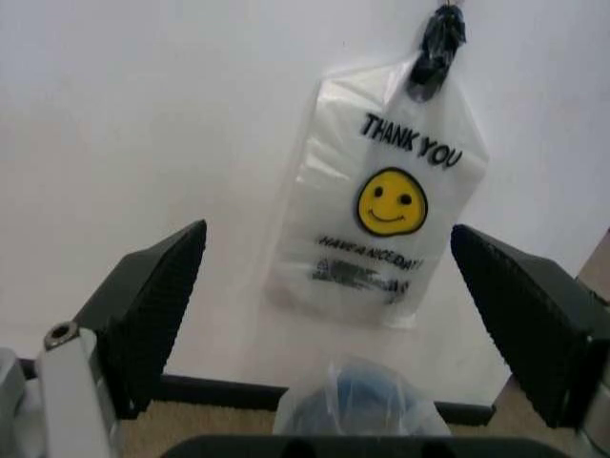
Operator: please estimate depth for point (239,22)
(in inches) Leave out the unit.
Robot: 15.2
Operator: what is distance of point (230,96) to the camera
(in inches) Leave out the unit.
Robot: 16.4
Operator: nearer the camera? point (32,121) or point (365,287)
Robot: point (32,121)
Operator: Point (276,380) to point (365,287), how far? (in inches) Leave out the unit.
Robot: 9.6
Operator: Let me know the depth of point (342,27). (in inches) Leave out the unit.
Robot: 16.0
Operator: Tell me if point (81,172) is beyond 30 inches from the camera.
Robot: Nope
